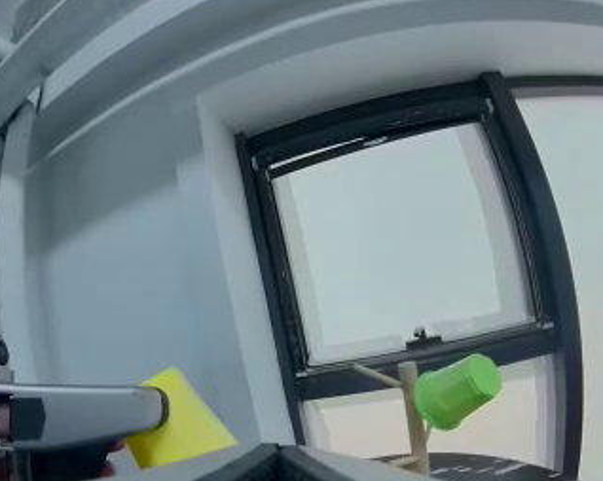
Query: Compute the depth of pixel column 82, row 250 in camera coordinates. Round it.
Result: About 0.79 m
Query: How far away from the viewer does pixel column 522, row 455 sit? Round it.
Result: About 0.69 m
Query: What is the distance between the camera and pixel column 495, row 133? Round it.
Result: About 0.88 m
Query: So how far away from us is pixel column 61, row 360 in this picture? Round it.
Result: About 0.74 m
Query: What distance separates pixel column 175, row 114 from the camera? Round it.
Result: About 0.78 m
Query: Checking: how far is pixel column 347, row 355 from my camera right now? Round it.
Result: About 0.91 m
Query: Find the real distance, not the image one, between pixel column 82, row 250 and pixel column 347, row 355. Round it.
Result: About 0.95 m
